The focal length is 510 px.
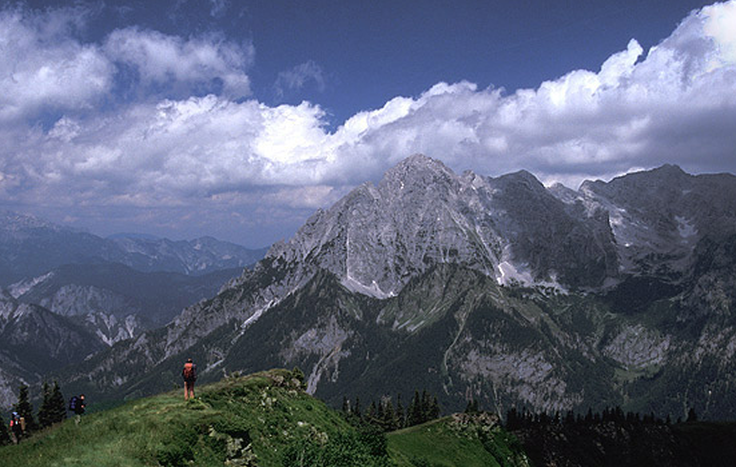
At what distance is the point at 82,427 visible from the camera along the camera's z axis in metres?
30.3

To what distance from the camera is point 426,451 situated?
7517cm

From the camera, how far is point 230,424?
32.4 m

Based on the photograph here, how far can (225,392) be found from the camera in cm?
3958

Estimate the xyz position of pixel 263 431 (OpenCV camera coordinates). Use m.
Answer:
(-7.38, 14.11, 35.90)

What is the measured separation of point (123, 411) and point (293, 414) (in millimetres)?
13795

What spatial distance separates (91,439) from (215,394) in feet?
39.1

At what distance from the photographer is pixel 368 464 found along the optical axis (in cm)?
3541

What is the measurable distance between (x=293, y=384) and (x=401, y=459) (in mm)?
13546

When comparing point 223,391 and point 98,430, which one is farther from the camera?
point 223,391

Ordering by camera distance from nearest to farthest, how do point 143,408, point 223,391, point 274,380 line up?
1. point 143,408
2. point 223,391
3. point 274,380

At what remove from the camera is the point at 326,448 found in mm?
35178

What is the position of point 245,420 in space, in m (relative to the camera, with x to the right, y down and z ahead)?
(-8.48, 13.02, 34.96)

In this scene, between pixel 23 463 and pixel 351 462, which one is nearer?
pixel 23 463

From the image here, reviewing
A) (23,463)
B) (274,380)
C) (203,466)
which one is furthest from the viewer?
(274,380)

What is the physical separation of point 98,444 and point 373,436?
23354mm

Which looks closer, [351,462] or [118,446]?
[118,446]

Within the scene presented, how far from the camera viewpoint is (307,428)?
40851 millimetres

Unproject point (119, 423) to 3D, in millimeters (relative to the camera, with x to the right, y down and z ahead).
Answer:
(-14751, 11378, 29937)

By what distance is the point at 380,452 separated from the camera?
4254 cm

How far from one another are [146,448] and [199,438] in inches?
158

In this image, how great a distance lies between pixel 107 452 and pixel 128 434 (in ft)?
8.57

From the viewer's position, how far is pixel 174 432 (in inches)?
1133
